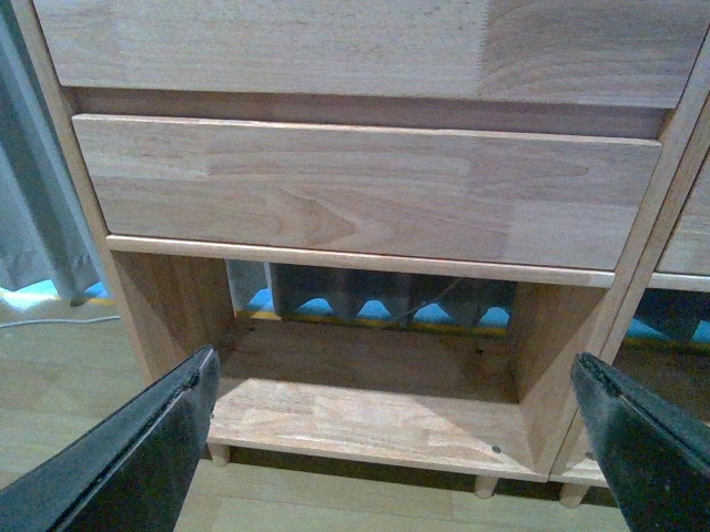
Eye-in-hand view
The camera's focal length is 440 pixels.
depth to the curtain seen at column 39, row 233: 41 inches
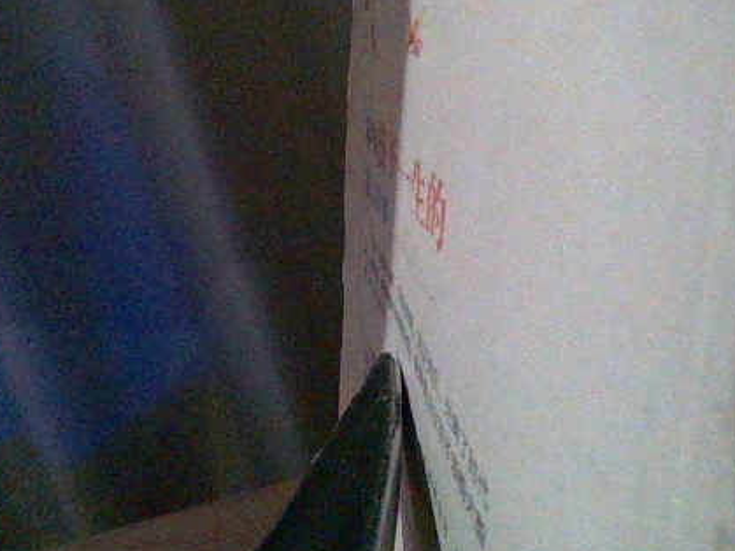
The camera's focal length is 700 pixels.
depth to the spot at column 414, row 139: 4 inches
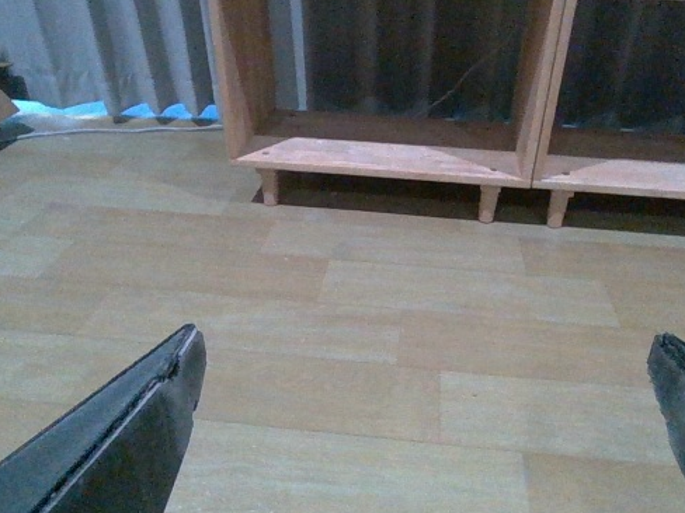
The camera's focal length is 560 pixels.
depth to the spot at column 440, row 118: 53 inches
